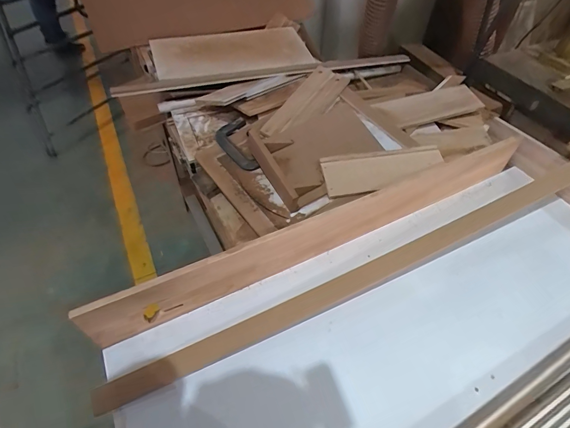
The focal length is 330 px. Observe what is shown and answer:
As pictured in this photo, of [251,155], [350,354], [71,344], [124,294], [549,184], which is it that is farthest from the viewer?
[71,344]

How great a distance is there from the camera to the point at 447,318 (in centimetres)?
71.8

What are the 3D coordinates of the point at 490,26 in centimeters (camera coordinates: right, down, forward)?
(71.1, -65.1, 115.2)

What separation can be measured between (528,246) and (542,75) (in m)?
0.716

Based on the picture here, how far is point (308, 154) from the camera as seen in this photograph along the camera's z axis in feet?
3.055

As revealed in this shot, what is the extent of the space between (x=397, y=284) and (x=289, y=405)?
13.55 inches

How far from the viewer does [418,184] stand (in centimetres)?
79.0

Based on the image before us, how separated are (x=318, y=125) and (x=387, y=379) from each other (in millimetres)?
703

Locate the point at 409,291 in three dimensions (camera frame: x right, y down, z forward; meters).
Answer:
(0.278, 0.174, 0.745)

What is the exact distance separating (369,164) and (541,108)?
0.851m

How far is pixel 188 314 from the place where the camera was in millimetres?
695

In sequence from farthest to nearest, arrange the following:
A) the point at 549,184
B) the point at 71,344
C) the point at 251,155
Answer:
the point at 71,344
the point at 251,155
the point at 549,184

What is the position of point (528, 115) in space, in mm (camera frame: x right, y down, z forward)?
(936, -379, 1280)

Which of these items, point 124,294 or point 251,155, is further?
point 251,155

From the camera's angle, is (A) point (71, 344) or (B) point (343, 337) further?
(A) point (71, 344)

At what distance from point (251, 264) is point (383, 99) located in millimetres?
804

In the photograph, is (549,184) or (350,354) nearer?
(350,354)

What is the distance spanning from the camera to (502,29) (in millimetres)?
1950

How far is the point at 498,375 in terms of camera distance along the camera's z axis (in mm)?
639

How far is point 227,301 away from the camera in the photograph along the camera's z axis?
71.9 centimetres

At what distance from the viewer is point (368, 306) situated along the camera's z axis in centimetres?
71.5

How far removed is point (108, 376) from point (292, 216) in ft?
1.703

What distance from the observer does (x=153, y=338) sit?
679 millimetres
